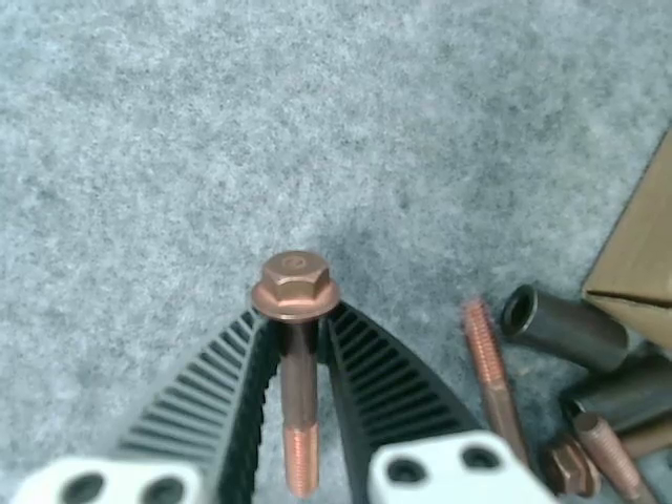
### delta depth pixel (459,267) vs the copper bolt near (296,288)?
0.043 m.

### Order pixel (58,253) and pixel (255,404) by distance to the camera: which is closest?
Pixel (255,404).

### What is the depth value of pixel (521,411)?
0.154 m.

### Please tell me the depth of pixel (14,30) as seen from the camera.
0.148 m.

